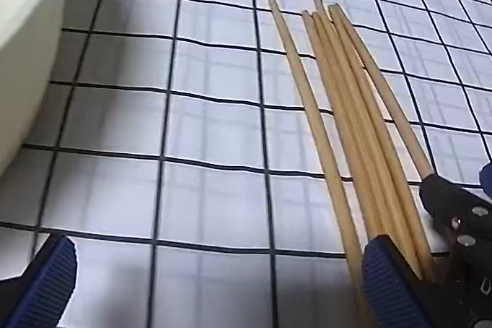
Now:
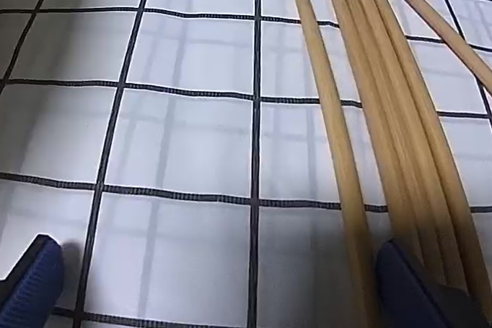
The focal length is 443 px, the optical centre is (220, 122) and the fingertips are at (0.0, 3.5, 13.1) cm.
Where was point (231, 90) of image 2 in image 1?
[245, 99]
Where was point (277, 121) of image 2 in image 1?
[277, 121]
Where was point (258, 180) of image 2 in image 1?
[268, 160]
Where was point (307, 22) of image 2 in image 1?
[291, 55]
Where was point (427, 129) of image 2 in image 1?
[377, 130]
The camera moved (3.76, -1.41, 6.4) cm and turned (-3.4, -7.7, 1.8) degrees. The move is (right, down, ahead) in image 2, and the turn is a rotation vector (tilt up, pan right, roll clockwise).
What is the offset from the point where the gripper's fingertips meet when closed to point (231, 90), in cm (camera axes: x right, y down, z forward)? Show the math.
In image 1: (245, 99)
Lens distortion: small
With the camera's turn undone = (245, 99) rotated by (3.4, 7.7, -1.8) degrees = (305, 70)
Disparity in x = 305 - 231 = 74 px
Pixels from centre = 305 - 220 = 85 px
Depth = (focal length * move right - pixels from centre * move ahead) / disparity = (443 * 3.76 - 85 * 6.4) / 74 = (1665.68 - 544) / 74 = 1121.68 / 74 = 15.2 cm
Right of the camera = (x - centre x) * depth / focal length = (231 - 220) * 15.2 / 443 = 0.4 cm
Down from the camera = (y - centre y) * depth / focal length = (90 - 122) * 15.2 / 443 = -1.1 cm
From the fingertips = (right, down, depth) - fingertips = (0.4, -1.1, 15.2) - (0.0, 3.5, 13.1) = (0.4, -4.6, 2.1) cm
If I closed now, would that point be between the fingertips? no
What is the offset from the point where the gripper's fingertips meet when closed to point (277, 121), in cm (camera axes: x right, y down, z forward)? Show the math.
In image 1: (277, 121)
Lens distortion: small
With the camera's turn undone = (277, 121) rotated by (3.4, 7.7, -1.8) degrees = (339, 91)
Disparity in x = 339 - 277 = 62 px
Pixels from centre = 339 - 220 = 119 px
Depth = (focal length * move right - pixels from centre * move ahead) / disparity = (443 * 3.76 - 119 * 6.4) / 62 = (1665.68 - 761.6) / 62 = 904.08 / 62 = 14.6 cm
Right of the camera = (x - centre x) * depth / focal length = (277 - 220) * 14.6 / 443 = 1.9 cm
Down from the camera = (y - centre y) * depth / focal length = (121 - 122) * 14.6 / 443 = 0.0 cm
From the fingertips = (right, down, depth) - fingertips = (1.9, 0.0, 14.6) - (0.0, 3.5, 13.1) = (1.9, -3.5, 1.5) cm
If I closed now, would that point be between the fingertips? no
